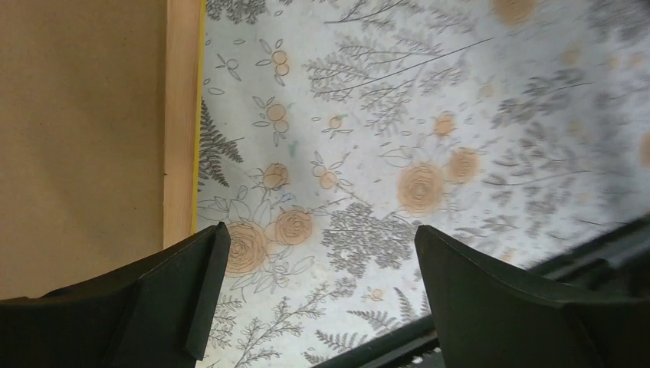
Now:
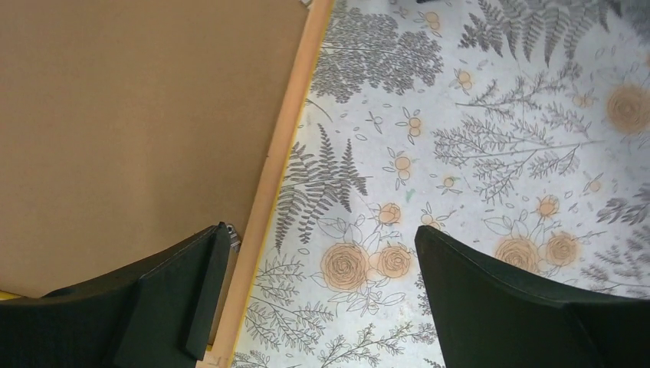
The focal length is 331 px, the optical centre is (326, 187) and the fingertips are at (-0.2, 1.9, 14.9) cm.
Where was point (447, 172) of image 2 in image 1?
[331, 111]
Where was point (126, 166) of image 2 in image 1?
out of view
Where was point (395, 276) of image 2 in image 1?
[299, 242]
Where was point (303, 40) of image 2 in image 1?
out of view
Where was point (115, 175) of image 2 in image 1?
out of view
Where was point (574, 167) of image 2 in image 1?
[466, 74]
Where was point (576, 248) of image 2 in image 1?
[475, 160]
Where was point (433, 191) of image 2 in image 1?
[320, 137]
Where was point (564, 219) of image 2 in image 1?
[462, 134]
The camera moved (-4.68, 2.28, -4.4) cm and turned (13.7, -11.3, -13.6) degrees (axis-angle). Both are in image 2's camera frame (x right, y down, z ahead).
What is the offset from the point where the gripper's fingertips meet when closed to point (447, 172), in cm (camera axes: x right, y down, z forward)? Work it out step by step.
Same point in image 1: (331, 111)
Lens distortion: small
With the camera's turn undone = (331, 111) rotated by (-13.7, 11.3, 13.6) degrees = (405, 201)
Disparity in x = 405 − 447 = -42 px
Pixels from centre = 405 − 326 = 79 px
Depth = (focal length × move right − pixels from centre × move ahead) ÷ disparity = (331 × (-4.68) − 79 × (-4.4)) ÷ (-42) = (-1549.08 − (-347.6)) ÷ (-42) = -1201.48 ÷ (-42) = 28.6 cm
Right of the camera = (x − centre x) × depth ÷ focal length = (447 − 326) × 28.6 ÷ 331 = 10.5 cm
Down from the camera = (y − centre y) × depth ÷ focal length = (172 − 187) × 28.6 ÷ 331 = -1.3 cm
Offset = (right, down, depth) − fingertips = (10.5, -1.3, 28.6) − (-0.2, 1.9, 14.9) = (10.7, -3.2, 13.7) cm
Between the fingers? no
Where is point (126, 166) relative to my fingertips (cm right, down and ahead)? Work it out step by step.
Same point in image 1: out of view, so can't triangulate
Depth ≈ 26.5 cm
Right of the camera ≈ -16.3 cm
Down from the camera ≈ -1.7 cm
Offset = (right, down, depth) − fingertips = (-16.3, -1.7, 26.5) − (-0.2, 1.9, 14.9) = (-16.1, -3.6, 11.6) cm
Between the fingers? no
